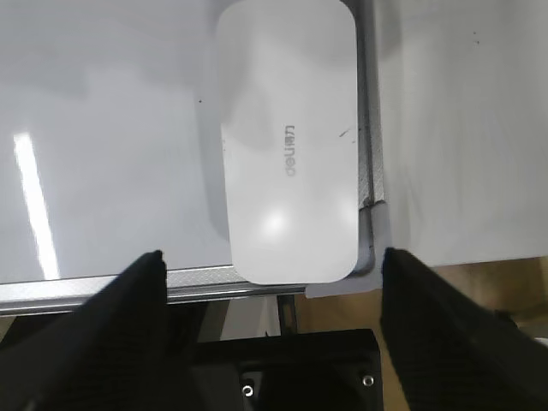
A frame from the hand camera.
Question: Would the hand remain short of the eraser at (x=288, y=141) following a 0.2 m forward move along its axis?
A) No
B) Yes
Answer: A

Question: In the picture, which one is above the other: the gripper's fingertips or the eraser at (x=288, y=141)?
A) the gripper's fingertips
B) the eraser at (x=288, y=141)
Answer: B

